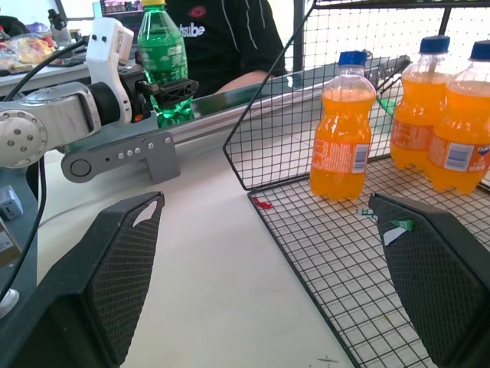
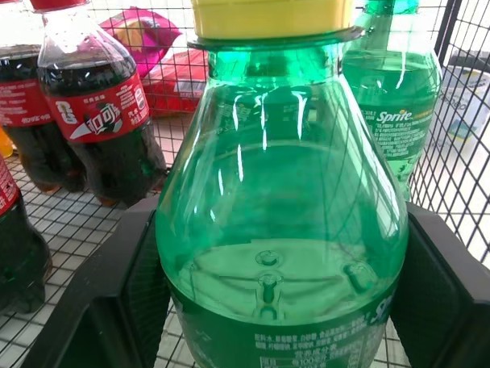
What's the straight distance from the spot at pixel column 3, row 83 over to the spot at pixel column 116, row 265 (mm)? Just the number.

229

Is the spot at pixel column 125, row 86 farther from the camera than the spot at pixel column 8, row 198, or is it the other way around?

spot at pixel column 125, row 86

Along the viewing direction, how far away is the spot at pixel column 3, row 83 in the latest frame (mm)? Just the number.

216

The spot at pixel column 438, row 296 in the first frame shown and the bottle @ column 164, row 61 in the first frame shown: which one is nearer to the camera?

spot at pixel column 438, row 296 in the first frame shown

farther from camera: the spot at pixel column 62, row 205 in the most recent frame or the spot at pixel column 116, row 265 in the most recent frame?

spot at pixel column 62, row 205 in the most recent frame

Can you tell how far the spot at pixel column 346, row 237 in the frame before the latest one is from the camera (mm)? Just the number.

302

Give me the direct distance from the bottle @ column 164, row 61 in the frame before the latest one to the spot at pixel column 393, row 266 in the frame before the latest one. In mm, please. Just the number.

387

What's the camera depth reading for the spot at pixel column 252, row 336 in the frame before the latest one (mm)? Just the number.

225

